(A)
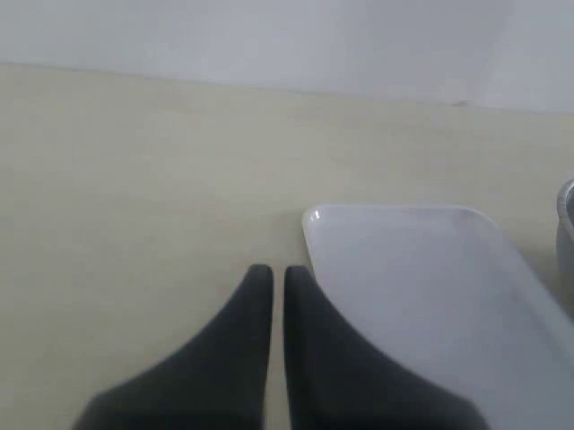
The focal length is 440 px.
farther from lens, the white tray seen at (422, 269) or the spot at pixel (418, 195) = The spot at pixel (418, 195)
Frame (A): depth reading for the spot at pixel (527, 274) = 39.0 cm
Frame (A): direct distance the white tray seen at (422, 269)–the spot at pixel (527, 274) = 9.5 cm
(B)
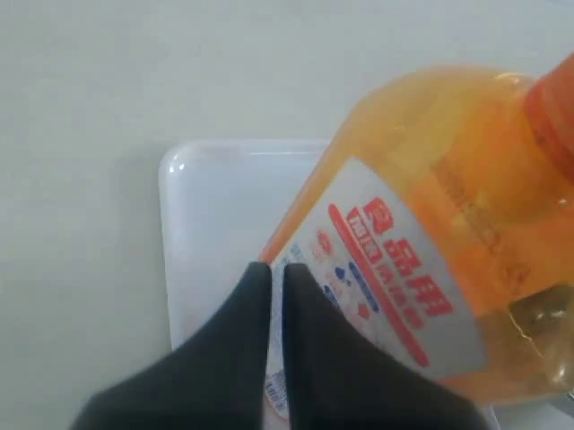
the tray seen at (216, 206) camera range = 31.5 cm
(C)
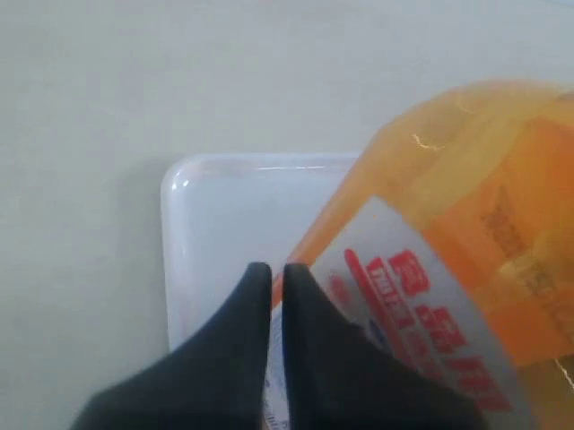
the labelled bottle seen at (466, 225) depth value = 8.4 cm
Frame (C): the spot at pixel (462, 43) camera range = 49.4 cm
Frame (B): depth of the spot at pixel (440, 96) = 11.5 cm
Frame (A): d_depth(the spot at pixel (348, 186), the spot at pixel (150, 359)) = 19.4 cm
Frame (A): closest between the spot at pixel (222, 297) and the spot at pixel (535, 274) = The spot at pixel (222, 297)
